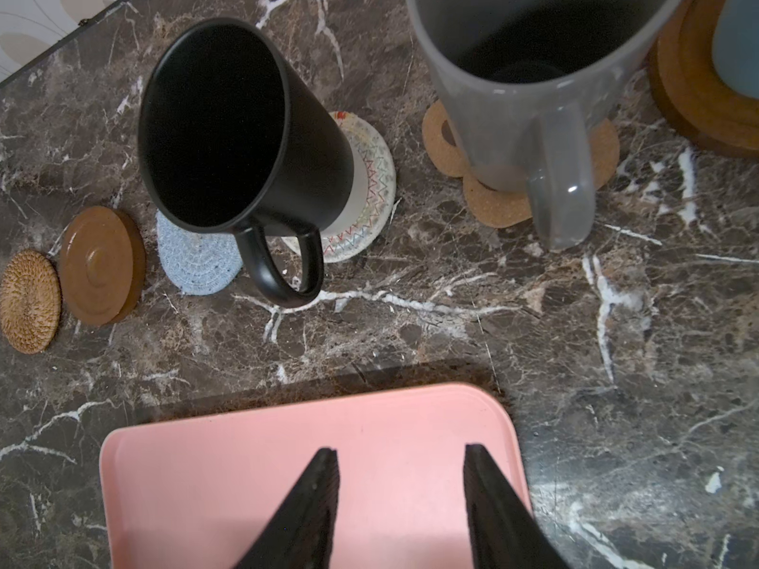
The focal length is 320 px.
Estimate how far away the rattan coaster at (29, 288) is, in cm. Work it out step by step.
Physical span ≈ 10.8 cm
Opposite edges: (29, 249), (29, 353)
Apparent span = 353 − 249 = 104 px
Depth = focal length × physical span ÷ apparent span = 320 × 10.8 ÷ 104 = 33.2 cm
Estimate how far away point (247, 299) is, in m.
0.270
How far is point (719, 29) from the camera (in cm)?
16.0
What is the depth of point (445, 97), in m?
0.118
